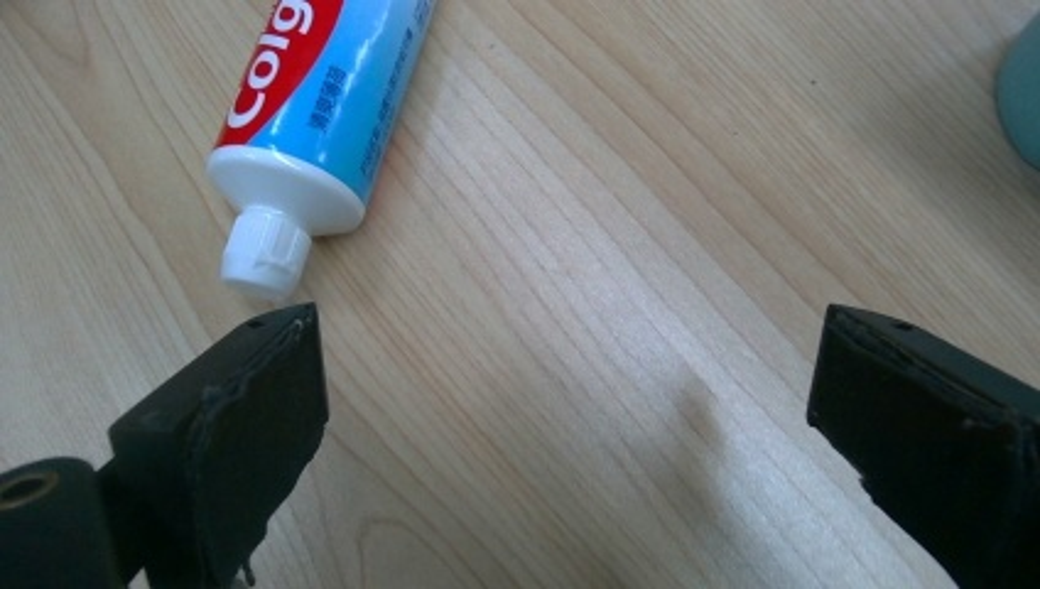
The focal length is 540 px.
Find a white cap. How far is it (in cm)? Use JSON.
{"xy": [268, 241], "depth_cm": 12.1}
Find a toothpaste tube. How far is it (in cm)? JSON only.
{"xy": [307, 126], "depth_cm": 12.1}
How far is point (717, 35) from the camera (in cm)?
16.3
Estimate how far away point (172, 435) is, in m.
0.056
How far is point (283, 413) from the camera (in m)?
0.076
